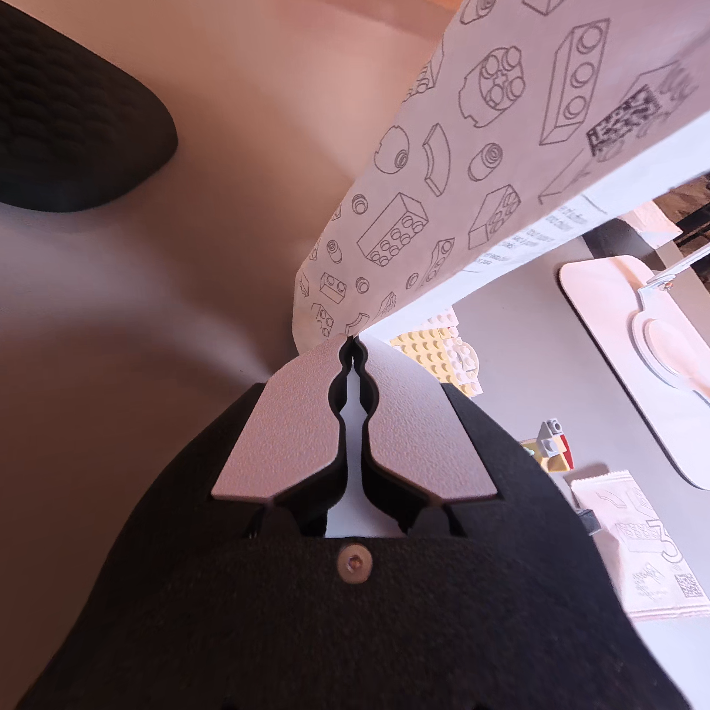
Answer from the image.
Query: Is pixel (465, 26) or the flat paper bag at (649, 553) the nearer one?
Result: Pixel (465, 26)
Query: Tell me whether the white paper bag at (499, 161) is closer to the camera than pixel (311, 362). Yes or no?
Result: Yes
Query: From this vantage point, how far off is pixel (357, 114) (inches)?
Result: 12 inches
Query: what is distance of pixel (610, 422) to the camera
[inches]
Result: 10 inches
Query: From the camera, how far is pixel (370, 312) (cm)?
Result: 12 centimeters
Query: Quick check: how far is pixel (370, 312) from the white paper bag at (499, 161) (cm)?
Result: 6 centimeters
